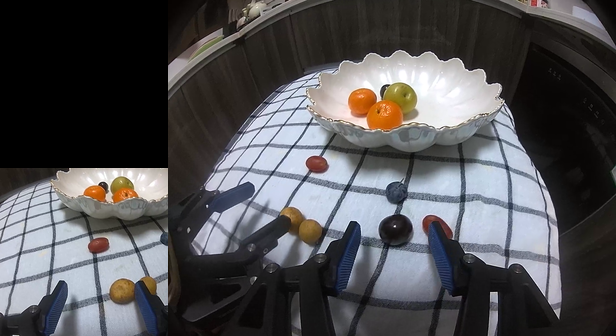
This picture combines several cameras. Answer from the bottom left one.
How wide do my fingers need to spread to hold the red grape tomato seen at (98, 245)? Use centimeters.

It's about 2 centimeters across.

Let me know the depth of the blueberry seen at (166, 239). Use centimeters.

Looks like 18 centimeters.

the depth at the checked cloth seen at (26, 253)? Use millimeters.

Roughly 193 millimeters.

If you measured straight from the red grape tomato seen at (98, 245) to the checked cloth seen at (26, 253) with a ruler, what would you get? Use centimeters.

About 12 centimeters.

